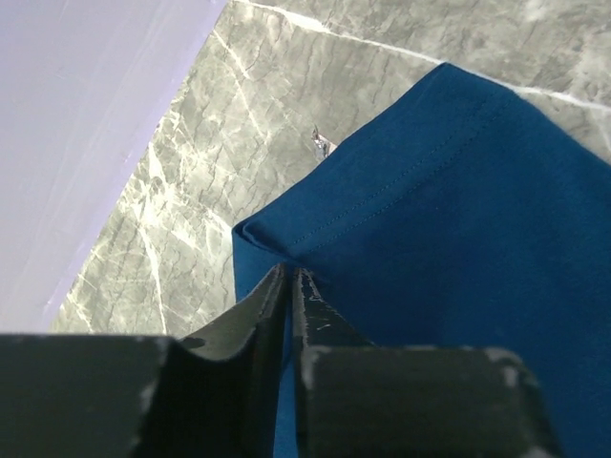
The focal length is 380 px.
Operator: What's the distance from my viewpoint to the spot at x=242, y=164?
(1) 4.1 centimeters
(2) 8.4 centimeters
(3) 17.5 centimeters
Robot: 3
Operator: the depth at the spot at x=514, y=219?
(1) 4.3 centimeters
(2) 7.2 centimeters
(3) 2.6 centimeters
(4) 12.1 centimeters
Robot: 4
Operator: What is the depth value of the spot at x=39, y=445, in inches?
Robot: 1.1 inches
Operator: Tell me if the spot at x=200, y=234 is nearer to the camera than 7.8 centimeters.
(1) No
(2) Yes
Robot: 1
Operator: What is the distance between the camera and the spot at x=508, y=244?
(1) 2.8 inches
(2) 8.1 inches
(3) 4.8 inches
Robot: 3
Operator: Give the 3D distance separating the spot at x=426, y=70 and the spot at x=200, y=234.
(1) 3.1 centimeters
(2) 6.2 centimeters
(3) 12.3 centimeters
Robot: 3
